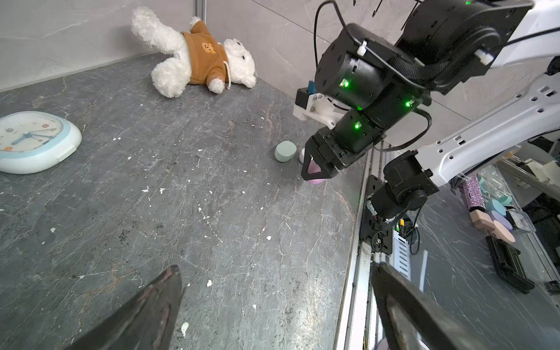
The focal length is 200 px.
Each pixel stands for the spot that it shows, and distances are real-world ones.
Measure the straight-line distance from the point at (327, 336) to the point at (272, 103). Answer: Just about 546 mm.
Looking at this photo, what's the depth of the point at (327, 336)? Answer: Looks like 287 mm.
Compute the norm of the vector from the point at (109, 118) to the point at (83, 305). Answer: Looks like 319 mm.
So which is further, the point at (83, 305) or the point at (85, 100)? Answer: I'd go with the point at (85, 100).
Which is closest to the camera between the point at (272, 103) and the point at (228, 277)? Answer: The closer one is the point at (228, 277).
how far the point at (85, 100) from the point at (298, 337) Answer: About 572 mm.
Which of the two, the point at (109, 118) or the point at (298, 337), is further from the camera? Answer: The point at (109, 118) is further.
